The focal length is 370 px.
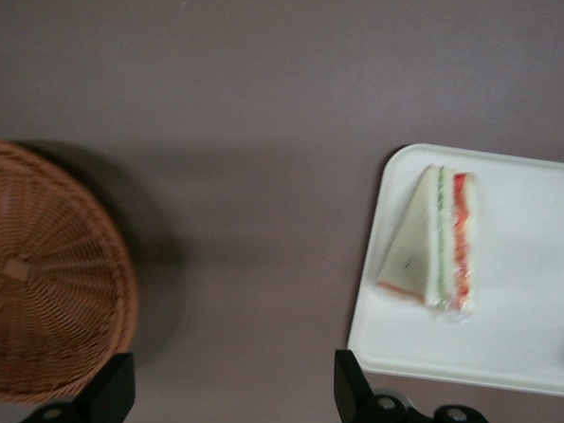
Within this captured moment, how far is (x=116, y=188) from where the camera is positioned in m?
0.393

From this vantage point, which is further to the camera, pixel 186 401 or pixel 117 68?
pixel 186 401

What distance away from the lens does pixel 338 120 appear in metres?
0.367

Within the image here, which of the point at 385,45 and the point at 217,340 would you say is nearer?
the point at 385,45

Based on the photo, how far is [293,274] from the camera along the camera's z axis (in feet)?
1.333

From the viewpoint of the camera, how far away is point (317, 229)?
394 mm

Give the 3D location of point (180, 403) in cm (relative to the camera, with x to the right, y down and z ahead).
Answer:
(-12.6, 23.9, 45.1)

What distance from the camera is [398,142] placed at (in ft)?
1.212

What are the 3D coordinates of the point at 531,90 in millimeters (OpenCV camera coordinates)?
(241, -117, 353)

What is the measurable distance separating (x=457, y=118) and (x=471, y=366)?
286mm

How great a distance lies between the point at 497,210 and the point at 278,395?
12.91 inches

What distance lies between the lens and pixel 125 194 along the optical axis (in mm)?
394

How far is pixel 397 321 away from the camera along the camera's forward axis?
0.413 metres

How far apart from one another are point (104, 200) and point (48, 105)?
0.354ft

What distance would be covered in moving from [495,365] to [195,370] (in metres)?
0.355

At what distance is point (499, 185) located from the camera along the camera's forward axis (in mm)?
373

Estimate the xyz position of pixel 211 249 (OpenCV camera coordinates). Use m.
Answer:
(-0.077, 0.042, 0.404)

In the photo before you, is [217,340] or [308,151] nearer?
[308,151]

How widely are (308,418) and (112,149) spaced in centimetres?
38.9

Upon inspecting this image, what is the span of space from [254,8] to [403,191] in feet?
0.752

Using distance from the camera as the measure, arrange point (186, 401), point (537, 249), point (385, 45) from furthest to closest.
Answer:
1. point (186, 401)
2. point (537, 249)
3. point (385, 45)

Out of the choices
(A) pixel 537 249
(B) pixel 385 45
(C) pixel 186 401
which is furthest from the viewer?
(C) pixel 186 401

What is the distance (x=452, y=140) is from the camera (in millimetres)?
366
